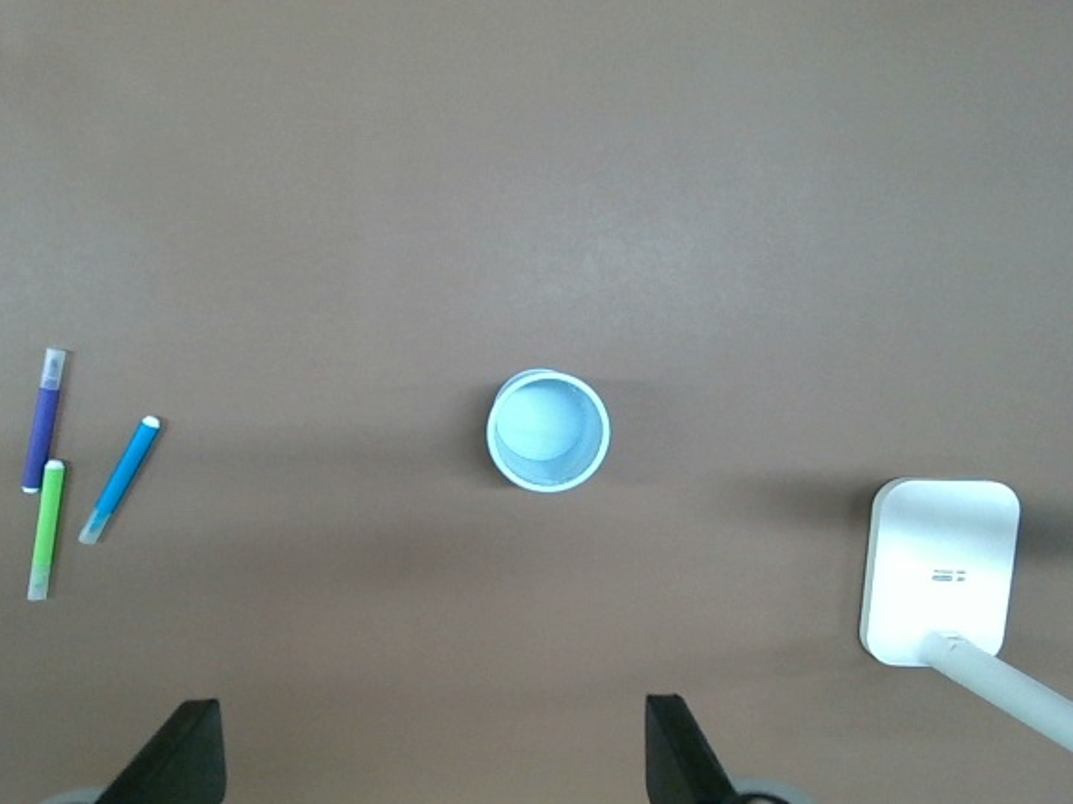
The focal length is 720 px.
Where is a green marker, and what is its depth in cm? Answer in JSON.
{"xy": [56, 472], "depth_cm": 63.6}
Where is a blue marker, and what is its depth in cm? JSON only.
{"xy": [127, 468], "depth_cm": 63.5}
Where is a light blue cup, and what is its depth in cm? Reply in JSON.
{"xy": [546, 426], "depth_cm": 62.5}
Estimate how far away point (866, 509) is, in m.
0.63
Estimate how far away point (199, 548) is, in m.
0.65
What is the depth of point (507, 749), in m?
0.67
